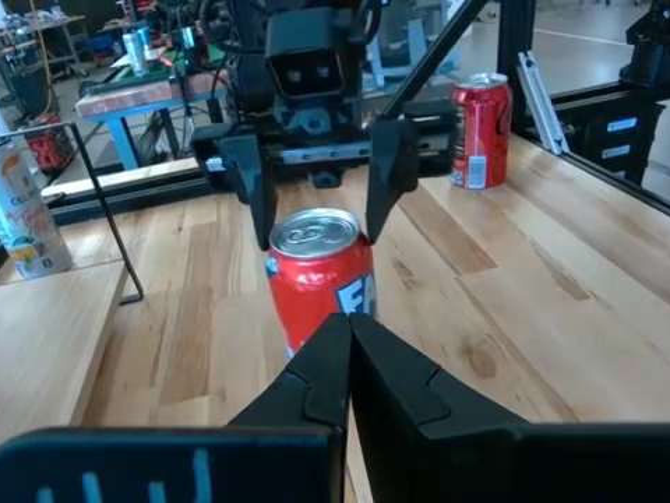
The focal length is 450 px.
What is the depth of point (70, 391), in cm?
29.7
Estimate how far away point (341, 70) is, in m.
0.286
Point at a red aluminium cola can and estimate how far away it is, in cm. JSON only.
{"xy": [480, 98], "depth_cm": 47.7}
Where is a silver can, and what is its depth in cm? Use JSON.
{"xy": [130, 39], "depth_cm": 180.0}
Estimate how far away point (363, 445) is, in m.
0.089
